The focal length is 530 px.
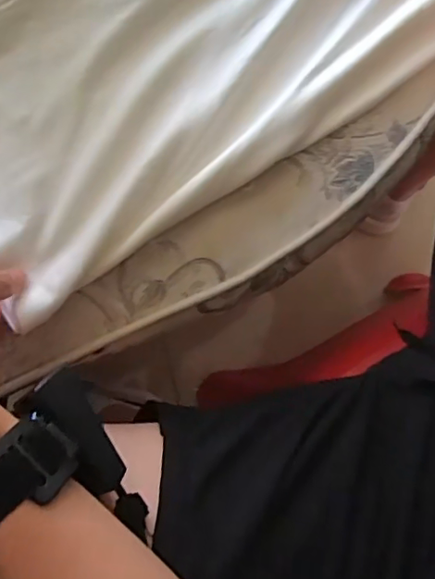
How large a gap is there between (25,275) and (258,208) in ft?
0.613

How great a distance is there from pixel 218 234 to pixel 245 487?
0.177m

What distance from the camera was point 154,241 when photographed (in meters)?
0.407

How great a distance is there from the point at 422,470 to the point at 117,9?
386 mm

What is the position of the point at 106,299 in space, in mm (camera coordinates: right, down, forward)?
(-85, 6, 407)

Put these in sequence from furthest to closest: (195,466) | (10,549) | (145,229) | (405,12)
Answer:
1. (405,12)
2. (145,229)
3. (195,466)
4. (10,549)

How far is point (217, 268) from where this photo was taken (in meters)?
0.419

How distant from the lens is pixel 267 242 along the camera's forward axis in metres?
0.430

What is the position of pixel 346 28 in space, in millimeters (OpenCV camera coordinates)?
(109, -221, 437)

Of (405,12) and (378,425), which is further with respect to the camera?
(405,12)

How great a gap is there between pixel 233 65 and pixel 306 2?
87 mm

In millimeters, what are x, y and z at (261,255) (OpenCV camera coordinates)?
(34, -28, 427)

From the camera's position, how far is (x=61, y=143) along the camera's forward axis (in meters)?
0.394

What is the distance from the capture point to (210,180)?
0.404 meters

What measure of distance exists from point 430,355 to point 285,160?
0.596 ft

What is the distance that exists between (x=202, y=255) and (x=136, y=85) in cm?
14.7

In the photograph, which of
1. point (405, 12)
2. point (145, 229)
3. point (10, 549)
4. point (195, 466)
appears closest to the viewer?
point (10, 549)

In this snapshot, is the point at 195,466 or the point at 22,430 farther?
the point at 195,466

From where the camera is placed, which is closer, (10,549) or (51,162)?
(10,549)

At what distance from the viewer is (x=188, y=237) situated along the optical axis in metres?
0.413

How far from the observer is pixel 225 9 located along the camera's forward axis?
16.49 inches

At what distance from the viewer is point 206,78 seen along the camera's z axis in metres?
0.411

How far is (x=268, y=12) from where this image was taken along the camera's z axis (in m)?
0.422
